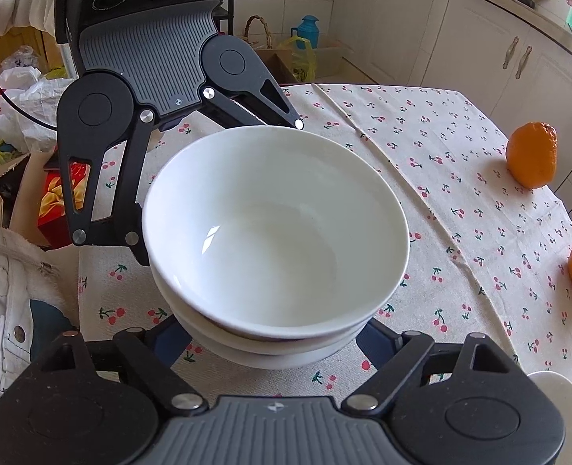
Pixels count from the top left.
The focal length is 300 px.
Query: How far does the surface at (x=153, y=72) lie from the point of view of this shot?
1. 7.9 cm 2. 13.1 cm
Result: 2. 13.1 cm
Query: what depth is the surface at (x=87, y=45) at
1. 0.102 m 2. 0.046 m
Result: 1. 0.102 m
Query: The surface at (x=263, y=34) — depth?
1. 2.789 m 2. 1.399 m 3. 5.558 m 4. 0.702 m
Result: 2. 1.399 m
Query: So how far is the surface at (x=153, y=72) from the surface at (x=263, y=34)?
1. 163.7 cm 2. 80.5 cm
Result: 1. 163.7 cm
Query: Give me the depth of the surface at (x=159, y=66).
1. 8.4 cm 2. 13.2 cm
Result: 2. 13.2 cm
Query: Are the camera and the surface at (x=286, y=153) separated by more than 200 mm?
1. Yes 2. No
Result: 2. No
